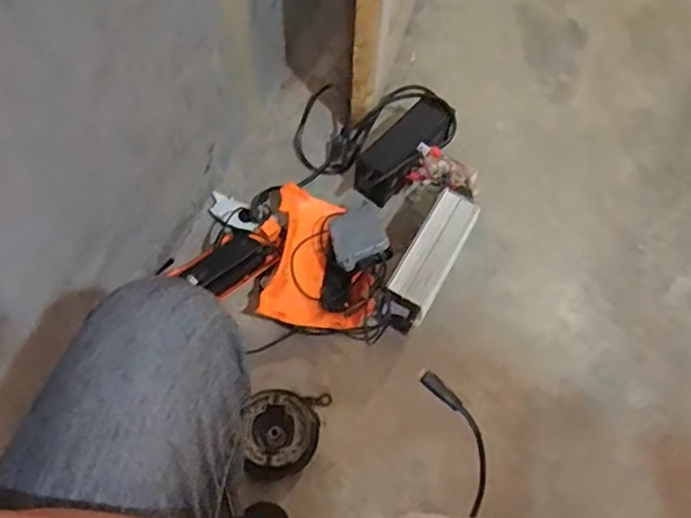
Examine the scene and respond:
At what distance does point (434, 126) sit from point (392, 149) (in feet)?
0.29

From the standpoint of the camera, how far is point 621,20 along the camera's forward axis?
1.29m

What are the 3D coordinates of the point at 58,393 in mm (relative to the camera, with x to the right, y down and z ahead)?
(-178, 83, 366)

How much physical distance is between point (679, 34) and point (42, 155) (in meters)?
1.30

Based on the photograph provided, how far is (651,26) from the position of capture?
129.2cm

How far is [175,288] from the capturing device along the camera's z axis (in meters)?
0.40

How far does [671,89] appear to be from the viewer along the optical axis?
3.977 ft

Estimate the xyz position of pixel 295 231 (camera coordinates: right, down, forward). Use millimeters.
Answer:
(-80, -44, 948)

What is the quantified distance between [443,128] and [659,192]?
0.42 meters

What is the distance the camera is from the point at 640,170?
3.610 feet

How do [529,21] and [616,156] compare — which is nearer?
[616,156]

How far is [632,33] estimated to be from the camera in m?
1.28

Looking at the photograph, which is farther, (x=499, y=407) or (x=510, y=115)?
(x=510, y=115)

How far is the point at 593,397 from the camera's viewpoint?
92.1cm

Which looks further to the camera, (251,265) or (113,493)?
(251,265)

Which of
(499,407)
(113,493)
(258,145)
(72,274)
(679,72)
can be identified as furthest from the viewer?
(679,72)

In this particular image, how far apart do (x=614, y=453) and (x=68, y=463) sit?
0.79 m

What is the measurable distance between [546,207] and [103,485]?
2.954ft

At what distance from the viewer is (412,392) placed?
91.5 centimetres

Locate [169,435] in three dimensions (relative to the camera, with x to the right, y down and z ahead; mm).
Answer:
(-107, 107, 360)

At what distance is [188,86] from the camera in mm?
819

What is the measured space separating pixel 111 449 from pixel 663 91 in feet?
4.11

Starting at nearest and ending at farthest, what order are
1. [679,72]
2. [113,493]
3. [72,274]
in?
[113,493], [72,274], [679,72]
